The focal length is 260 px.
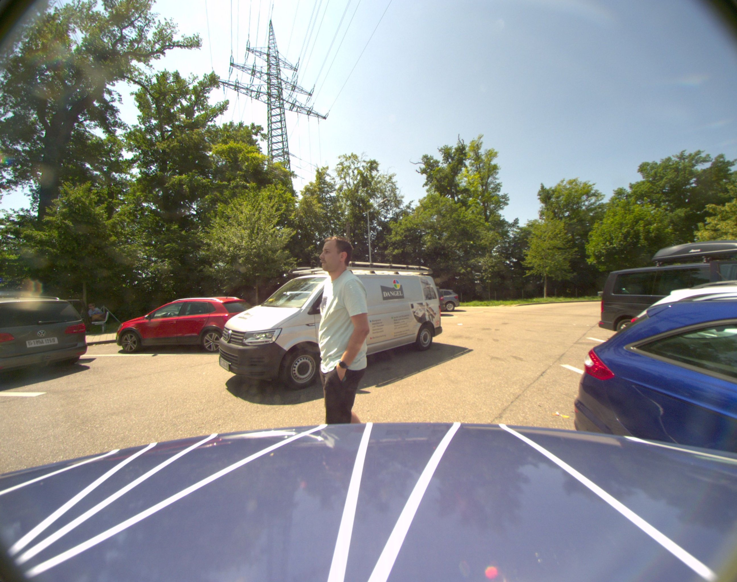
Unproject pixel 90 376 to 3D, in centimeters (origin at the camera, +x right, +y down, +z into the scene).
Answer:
(-605, 179, 560)

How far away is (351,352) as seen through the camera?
1659 millimetres

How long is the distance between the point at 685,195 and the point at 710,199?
310 cm

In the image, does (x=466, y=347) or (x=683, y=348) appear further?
(x=466, y=347)

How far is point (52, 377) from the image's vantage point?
5636mm

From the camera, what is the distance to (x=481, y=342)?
7.91 meters

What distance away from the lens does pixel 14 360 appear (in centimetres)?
482

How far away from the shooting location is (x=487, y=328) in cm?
1041

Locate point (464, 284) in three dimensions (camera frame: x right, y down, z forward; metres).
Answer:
(11.39, -1.08, 31.07)

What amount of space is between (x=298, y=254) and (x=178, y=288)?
31.9 ft

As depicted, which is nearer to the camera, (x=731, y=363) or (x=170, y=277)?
(x=731, y=363)

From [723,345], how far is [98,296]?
2635 centimetres

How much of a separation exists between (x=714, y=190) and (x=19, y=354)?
77595 millimetres

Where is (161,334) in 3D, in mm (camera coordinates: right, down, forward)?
(-5583, 1094, 6945)

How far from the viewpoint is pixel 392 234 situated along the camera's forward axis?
27.0m

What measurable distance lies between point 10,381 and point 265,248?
11.3m

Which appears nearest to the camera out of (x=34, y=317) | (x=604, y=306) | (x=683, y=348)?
(x=683, y=348)

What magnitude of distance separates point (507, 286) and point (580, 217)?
53.1 feet

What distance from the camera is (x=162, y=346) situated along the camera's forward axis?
22.7ft

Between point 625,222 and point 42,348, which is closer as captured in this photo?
point 42,348

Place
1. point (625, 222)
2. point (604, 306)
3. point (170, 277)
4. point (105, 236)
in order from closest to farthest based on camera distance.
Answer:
point (604, 306) → point (105, 236) → point (170, 277) → point (625, 222)

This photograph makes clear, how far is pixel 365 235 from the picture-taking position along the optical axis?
109 feet

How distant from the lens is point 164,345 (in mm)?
6922
